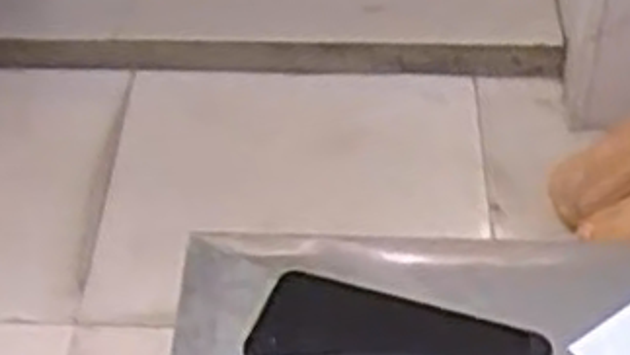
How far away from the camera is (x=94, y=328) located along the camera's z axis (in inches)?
67.36

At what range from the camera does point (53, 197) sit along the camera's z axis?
6.348 ft

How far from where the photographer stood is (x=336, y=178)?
1922 mm

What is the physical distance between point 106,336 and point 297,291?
1.025 meters

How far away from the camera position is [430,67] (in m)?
2.134

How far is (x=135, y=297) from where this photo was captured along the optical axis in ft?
5.726

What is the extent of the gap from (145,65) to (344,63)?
34.0cm

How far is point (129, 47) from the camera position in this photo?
2.074m

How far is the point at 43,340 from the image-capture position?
1.695 metres

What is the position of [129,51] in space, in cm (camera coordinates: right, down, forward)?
(-31.0, -21.1, 207.9)

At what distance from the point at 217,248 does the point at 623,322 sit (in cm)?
24.6

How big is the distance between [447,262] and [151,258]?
3.440 feet

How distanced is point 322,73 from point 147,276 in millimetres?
544

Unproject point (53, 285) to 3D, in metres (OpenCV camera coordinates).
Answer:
(-0.372, 0.154, 1.772)

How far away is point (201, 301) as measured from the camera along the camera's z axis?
73.1 centimetres

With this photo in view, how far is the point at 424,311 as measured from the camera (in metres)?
0.714

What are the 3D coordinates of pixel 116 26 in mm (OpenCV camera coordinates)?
(-361, -274, 2246)

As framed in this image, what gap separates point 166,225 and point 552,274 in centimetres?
107.2
